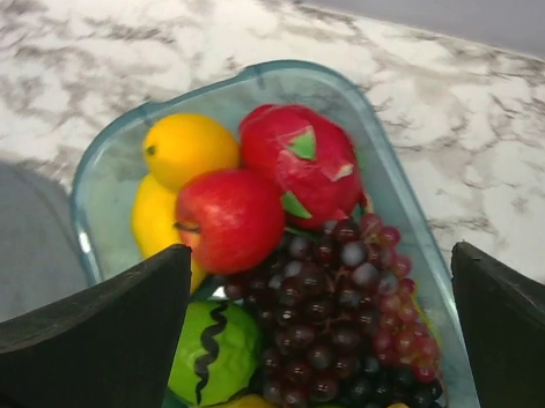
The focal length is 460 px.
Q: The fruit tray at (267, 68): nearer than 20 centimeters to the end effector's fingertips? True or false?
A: False.
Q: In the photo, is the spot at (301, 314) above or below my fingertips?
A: Below.
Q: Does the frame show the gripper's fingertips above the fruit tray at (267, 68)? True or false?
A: False.
